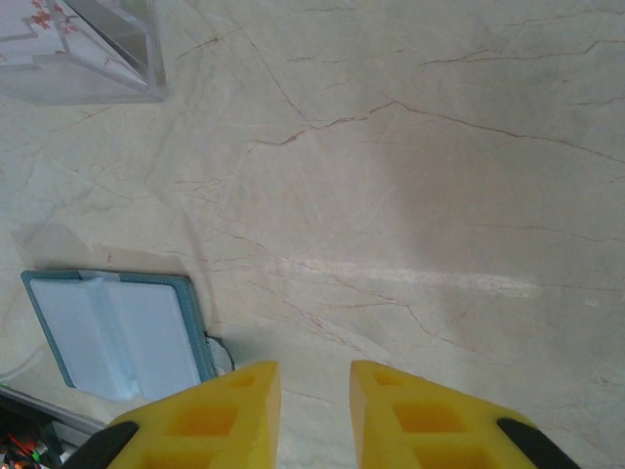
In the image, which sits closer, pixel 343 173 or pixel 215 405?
pixel 215 405

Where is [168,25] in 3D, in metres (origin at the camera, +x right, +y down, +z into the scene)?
(-0.063, -0.095, 0.172)

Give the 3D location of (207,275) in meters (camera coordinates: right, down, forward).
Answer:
(-0.057, 0.022, 0.217)

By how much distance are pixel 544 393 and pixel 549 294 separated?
0.153 feet

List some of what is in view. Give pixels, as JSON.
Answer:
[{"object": "clear plastic case", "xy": [137, 83]}]

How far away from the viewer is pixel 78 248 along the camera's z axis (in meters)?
0.26

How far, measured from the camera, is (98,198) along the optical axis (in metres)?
0.23

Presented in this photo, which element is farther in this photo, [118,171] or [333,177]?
[118,171]

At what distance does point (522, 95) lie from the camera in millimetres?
127

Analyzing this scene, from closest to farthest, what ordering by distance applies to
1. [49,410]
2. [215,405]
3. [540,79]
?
[215,405]
[540,79]
[49,410]

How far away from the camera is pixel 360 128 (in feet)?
0.50

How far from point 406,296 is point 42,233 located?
257mm

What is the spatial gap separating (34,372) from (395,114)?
15.86 inches

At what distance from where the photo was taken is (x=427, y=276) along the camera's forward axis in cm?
16.3

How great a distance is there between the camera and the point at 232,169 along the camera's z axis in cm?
18.5

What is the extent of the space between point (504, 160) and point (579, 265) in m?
0.05

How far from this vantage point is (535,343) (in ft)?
0.50

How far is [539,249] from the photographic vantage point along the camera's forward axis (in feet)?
0.46
